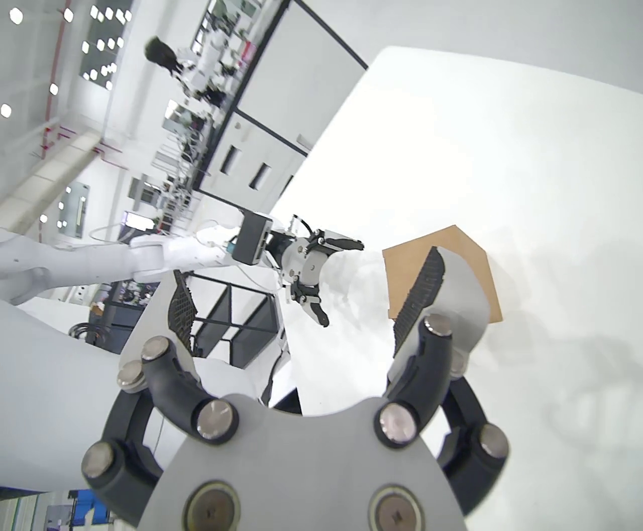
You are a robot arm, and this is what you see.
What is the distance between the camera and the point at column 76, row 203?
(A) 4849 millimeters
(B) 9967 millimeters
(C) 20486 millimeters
A
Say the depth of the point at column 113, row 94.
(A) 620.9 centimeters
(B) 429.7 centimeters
B
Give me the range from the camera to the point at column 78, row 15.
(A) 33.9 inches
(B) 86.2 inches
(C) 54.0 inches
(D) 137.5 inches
D
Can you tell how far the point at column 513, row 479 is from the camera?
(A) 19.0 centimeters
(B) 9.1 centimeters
A
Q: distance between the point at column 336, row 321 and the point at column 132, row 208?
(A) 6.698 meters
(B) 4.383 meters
A
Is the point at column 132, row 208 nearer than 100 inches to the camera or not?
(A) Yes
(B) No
B
